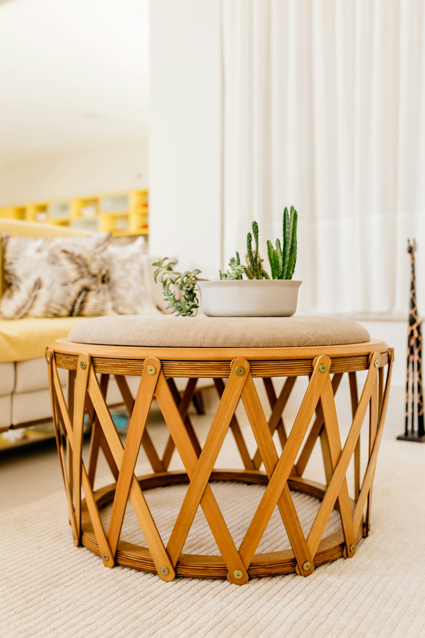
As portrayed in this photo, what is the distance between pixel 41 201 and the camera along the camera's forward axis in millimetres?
7617

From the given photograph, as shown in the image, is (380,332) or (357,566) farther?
(380,332)

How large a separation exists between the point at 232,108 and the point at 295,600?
257 centimetres

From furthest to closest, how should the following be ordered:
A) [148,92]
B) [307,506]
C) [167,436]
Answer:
[148,92]
[167,436]
[307,506]

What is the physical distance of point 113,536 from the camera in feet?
3.09

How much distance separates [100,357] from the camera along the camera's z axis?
902 mm

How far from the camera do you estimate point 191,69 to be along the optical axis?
2988mm

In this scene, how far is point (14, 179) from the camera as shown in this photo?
7898 millimetres

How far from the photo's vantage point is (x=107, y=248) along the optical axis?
2.51m

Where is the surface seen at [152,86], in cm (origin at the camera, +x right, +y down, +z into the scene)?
(-36, -140, 312)

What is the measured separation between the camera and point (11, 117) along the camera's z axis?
6207 mm

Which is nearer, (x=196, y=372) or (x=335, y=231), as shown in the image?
(x=196, y=372)

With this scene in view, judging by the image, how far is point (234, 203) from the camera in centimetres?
281

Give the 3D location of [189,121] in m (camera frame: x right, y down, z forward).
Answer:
(-0.13, -1.14, 2.99)

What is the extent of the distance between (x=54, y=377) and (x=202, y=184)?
84.4 inches

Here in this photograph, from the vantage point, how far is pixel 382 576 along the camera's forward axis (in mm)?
934

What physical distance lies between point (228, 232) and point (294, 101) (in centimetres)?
74

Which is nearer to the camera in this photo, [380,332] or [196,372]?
[196,372]

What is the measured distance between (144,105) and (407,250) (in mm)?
4511

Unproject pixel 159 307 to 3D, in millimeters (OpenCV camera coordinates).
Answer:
(-275, -60, 2682)

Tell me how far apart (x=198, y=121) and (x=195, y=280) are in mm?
2018

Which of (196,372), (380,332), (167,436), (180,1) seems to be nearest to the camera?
(196,372)

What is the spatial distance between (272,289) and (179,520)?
1.60 ft
